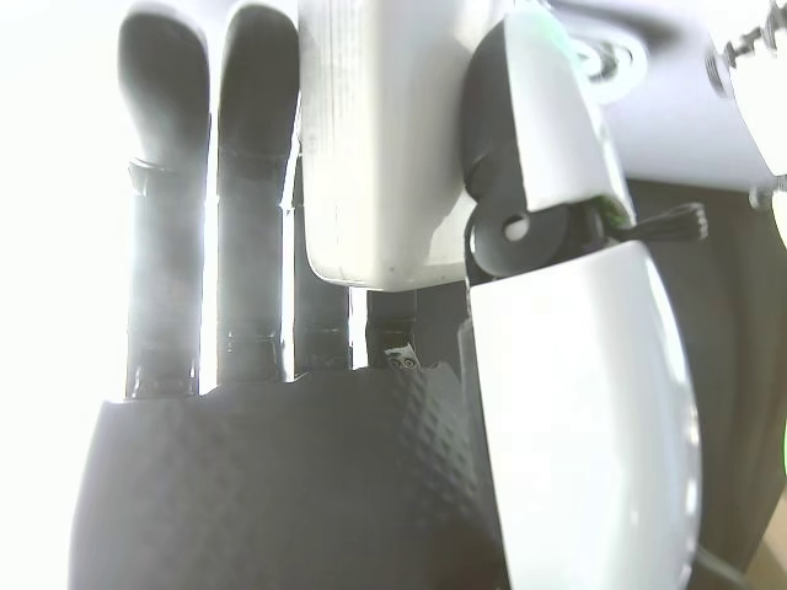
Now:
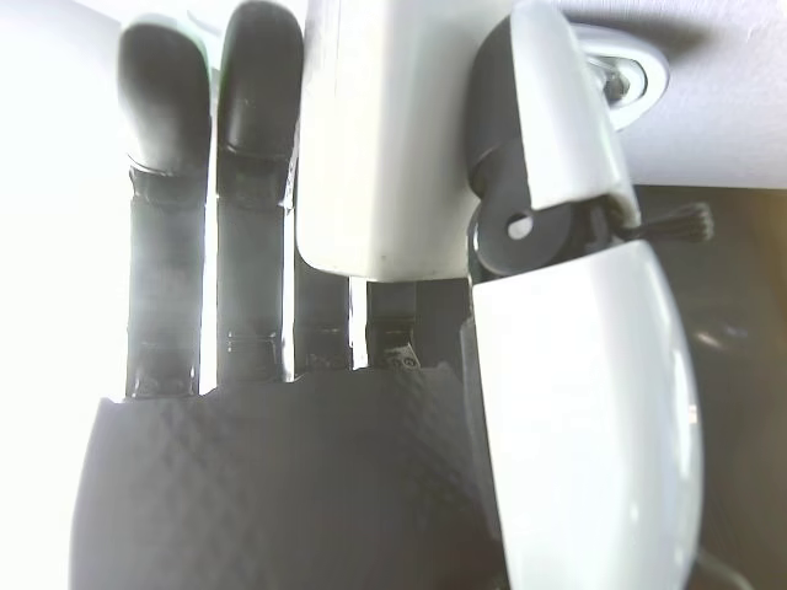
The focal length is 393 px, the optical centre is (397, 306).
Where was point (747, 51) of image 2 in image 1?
[708, 50]
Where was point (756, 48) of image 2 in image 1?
[715, 48]
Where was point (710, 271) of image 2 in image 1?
[672, 255]
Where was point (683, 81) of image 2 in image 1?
[662, 71]
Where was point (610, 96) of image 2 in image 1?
[609, 72]
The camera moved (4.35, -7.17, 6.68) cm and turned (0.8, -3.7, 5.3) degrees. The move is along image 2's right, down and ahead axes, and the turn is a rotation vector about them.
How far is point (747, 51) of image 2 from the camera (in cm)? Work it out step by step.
Match in image 1: (708, 50)
Lens distortion: too large to triangulate
Depth ≈ 19.8 cm
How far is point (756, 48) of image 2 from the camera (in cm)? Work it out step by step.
Match in image 1: (715, 48)
Lens distortion: too large to triangulate
Depth ≈ 19.4 cm
